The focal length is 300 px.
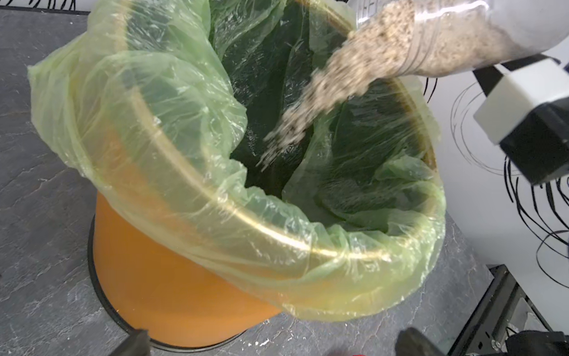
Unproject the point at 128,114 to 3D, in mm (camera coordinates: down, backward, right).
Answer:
(-24, -117, -62)

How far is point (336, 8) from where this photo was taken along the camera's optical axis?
0.261 m

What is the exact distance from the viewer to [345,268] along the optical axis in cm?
12.6

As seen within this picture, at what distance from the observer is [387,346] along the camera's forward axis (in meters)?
0.450

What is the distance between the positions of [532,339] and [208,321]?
0.443 meters

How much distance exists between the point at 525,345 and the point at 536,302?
34.1 centimetres

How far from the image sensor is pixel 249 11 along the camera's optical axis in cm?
24.5

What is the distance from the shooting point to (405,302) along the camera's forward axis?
0.508m

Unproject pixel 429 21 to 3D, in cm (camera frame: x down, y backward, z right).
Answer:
(-7.7, -16.0, 7.6)

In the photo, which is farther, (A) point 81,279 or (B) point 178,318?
(A) point 81,279

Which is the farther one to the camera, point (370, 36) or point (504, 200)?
point (504, 200)

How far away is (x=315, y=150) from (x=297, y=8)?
0.412ft

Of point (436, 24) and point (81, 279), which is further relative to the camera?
point (81, 279)

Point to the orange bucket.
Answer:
(161, 267)

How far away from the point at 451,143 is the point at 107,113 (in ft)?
2.500

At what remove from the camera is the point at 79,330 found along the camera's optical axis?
11.17 inches

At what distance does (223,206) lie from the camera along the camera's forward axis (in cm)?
11.3

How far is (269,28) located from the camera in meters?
0.266
